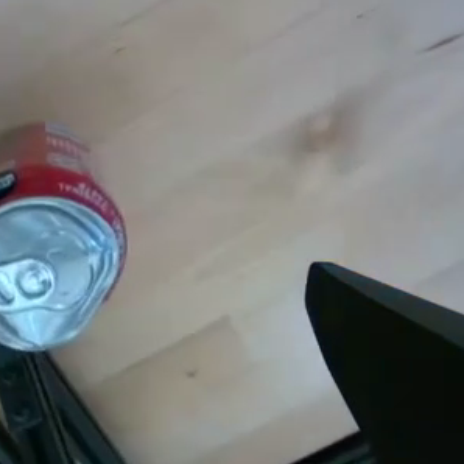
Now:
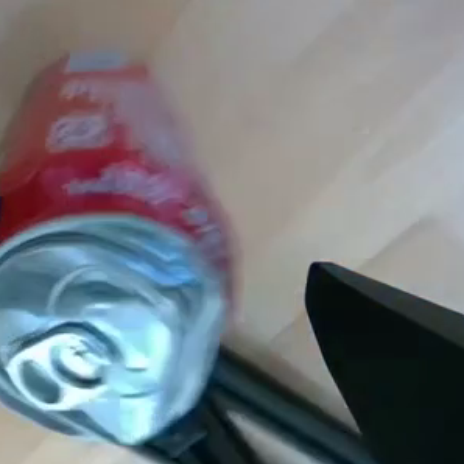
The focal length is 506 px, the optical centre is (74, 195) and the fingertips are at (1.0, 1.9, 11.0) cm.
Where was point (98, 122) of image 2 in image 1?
[75, 162]
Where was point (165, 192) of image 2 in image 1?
[106, 207]
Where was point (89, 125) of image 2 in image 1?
[70, 161]
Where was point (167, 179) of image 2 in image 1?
[107, 202]
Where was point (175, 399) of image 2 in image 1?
[73, 324]
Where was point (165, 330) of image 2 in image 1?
[89, 272]
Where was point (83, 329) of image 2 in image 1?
[43, 261]
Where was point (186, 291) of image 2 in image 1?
[105, 257]
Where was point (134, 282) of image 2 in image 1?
[81, 243]
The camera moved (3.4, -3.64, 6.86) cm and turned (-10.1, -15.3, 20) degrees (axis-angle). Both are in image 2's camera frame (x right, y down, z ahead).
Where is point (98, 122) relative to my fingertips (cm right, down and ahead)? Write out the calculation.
Match in image 1: (75, 162)
Lens distortion: small
With the camera's turn undone = (75, 162) rotated by (10.1, 15.3, -20) degrees = (184, 46)
Parallax in x = 184 - 98 = 86 px
Pixels from centre = 184 - 74 = 110 px
Depth = (focal length * move right - pixels from centre * move ahead) / parallax = (506 * 3.4 - 110 * 6.86) / 86 = (1720.4 - 754.6) / 86 = 965.8 / 86 = 11.2 cm
Right of the camera = (x - centre x) * depth / focal length = (98 - 74) * 11.2 / 506 = 0.5 cm
Down from the camera = (y - centre y) * depth / focal length = (122 - 195) * 11.2 / 506 = -1.6 cm
Offset = (right, down, depth) - fingertips = (0.5, -1.6, 11.2) - (1.0, 1.9, 11.0) = (-0.5, -3.5, 0.2) cm
Between the fingers? no
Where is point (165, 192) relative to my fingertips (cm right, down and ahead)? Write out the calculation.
Match in image 1: (106, 207)
Lens distortion: small
With the camera's turn undone = (106, 207) rotated by (10.1, 15.3, -20) degrees = (233, 79)
Parallax in y = 79 - 192 = -113 px
Pixels from centre = 79 - 195 = -116 px
Depth = (focal length * move down - pixels from centre * move ahead) / parallax = (506 * (-3.64) - (-116) * 6.86) / (-113) = (-1841.84 - (-795.76)) / (-113) = -1046.08 / (-113) = 9.3 cm
Right of the camera = (x - centre x) * depth / focal length = (165 - 74) * 9.3 / 506 = 1.7 cm
Down from the camera = (y - centre y) * depth / focal length = (192 - 195) * 9.3 / 506 = -0.1 cm
Offset = (right, down, depth) - fingertips = (1.7, -0.1, 9.3) - (1.0, 1.9, 11.0) = (0.7, -2.0, -1.7) cm
Between the fingers? no
